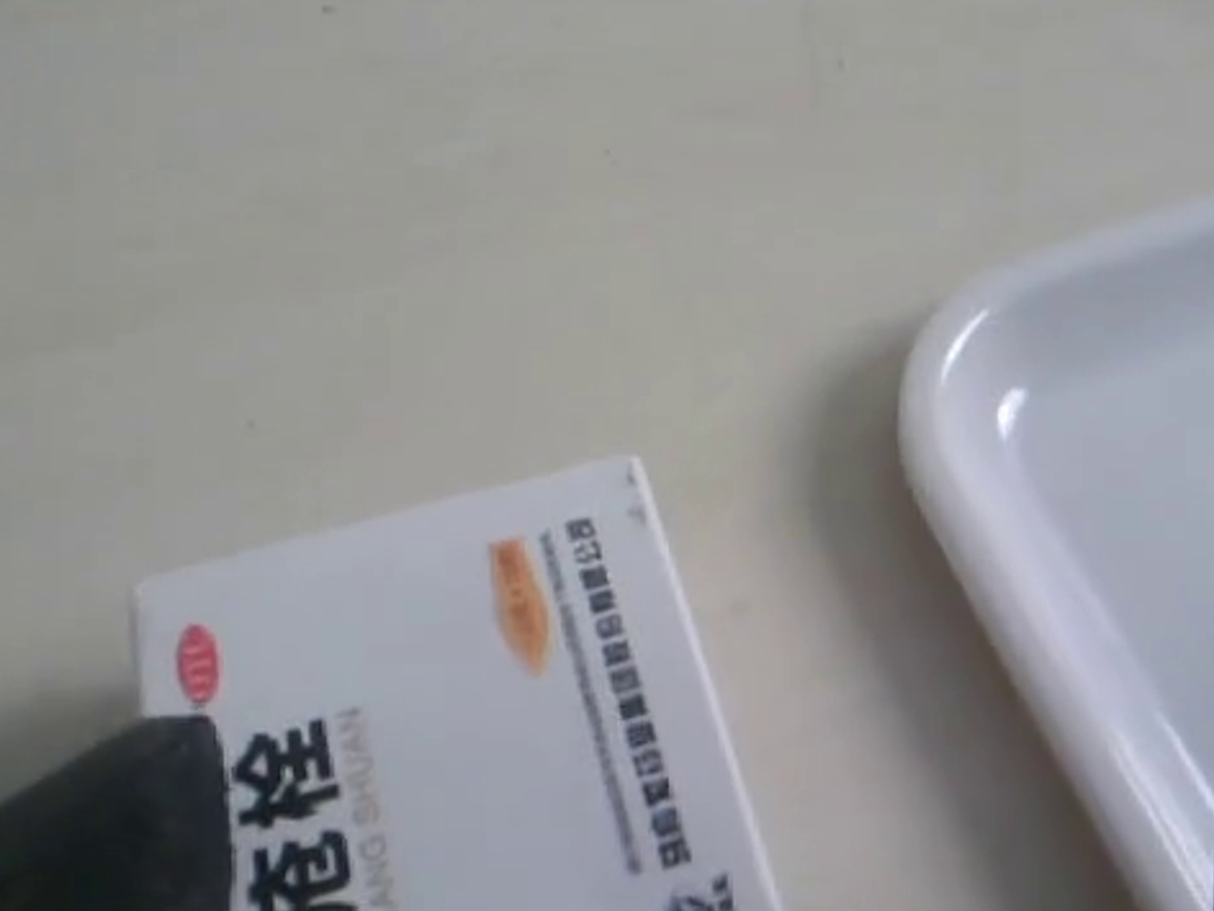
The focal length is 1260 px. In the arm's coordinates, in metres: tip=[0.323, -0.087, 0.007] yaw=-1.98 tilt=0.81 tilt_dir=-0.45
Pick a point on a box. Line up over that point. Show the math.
Box: pixel (477, 796)
Spot straight below the gripper: (729, 876)
Error right in the picture ~ -0.026 m
Error up in the picture ~ 0.002 m
Picture right, in the arm's axes = (cos(yaw), sin(yaw)) = (cos(-1.98), sin(-1.98)) = (-0.398, -0.917)
Picture up, in the arm's axes = (-sin(yaw), cos(yaw)) = (0.917, -0.398)
Move = error right * picture right + error up * picture up = -0.026 * (-0.398, -0.917) + 0.002 * (0.917, -0.398) = (0.012, 0.023) m
Target = tip + move = (0.323, -0.087) + (0.012, 0.023) = (0.335, -0.064) m
Length of the move = sqrt(0.012**2 + 0.023**2) = 0.026 m
Lined up before moving (within 0.02 m)? 0.026 >= 0.02, so no
